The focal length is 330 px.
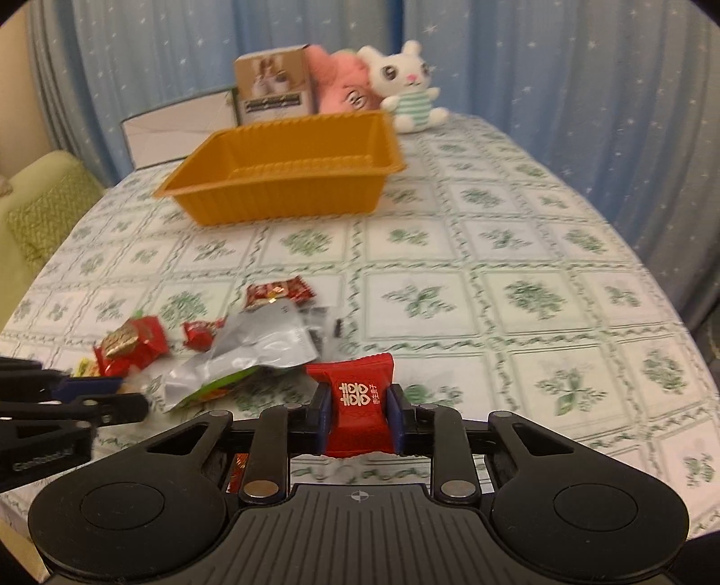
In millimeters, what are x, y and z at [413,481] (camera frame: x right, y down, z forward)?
(30, 91, 163)

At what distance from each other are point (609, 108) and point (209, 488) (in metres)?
0.978

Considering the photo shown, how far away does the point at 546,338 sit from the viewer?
8.72 inches

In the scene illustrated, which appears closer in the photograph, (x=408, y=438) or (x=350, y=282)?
(x=408, y=438)

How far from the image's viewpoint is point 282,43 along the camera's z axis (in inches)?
26.11

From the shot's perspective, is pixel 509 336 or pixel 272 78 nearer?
pixel 509 336

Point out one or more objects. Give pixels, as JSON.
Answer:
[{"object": "red candy packet", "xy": [358, 405]}]

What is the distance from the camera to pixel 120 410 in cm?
15.5

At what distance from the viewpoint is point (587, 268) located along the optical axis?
27.3 cm

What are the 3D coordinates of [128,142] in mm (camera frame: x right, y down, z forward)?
(-489, -358, 525)

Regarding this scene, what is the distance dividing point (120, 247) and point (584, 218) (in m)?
0.595

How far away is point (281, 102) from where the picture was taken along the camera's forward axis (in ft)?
1.728

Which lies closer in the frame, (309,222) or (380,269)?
(380,269)

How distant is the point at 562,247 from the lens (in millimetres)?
297

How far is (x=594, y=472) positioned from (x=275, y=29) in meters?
0.999

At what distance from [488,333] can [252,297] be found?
0.178 meters

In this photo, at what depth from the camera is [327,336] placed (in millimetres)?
218

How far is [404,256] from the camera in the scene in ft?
0.971
